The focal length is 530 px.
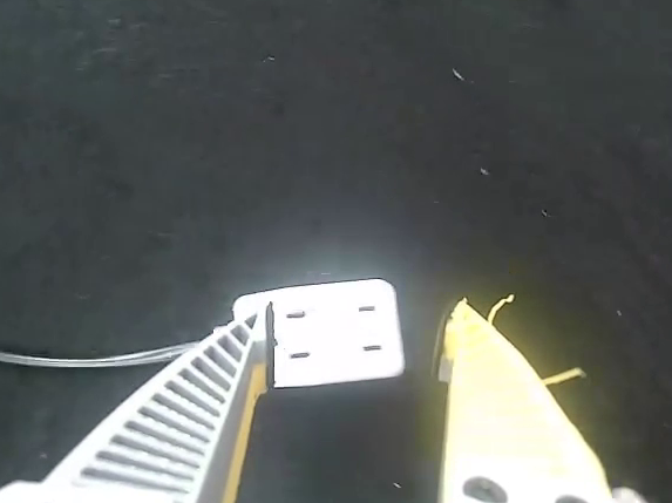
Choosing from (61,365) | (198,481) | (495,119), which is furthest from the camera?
(495,119)

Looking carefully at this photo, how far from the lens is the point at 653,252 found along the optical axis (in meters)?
0.211

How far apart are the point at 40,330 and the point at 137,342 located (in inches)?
1.22

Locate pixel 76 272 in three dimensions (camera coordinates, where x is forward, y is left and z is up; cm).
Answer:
(17.9, 8.7, -0.7)

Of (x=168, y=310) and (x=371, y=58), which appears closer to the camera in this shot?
(x=168, y=310)

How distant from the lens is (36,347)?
171mm

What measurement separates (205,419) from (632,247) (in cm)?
18.6

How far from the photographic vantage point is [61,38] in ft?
0.664

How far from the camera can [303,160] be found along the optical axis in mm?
202

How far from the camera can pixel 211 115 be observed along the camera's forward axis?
0.202m

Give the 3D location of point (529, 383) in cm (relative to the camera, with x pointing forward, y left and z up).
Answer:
(9.7, -3.5, -2.4)

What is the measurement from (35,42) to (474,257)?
184mm

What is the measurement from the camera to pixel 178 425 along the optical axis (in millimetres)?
86

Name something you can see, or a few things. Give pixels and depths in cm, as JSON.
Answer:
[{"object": "small white outlet socket", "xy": [331, 332], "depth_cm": 16.6}]

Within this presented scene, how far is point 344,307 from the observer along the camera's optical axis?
168 mm

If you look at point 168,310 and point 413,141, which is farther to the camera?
point 413,141

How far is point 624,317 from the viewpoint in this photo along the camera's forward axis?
202 mm

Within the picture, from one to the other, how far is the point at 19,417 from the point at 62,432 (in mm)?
14
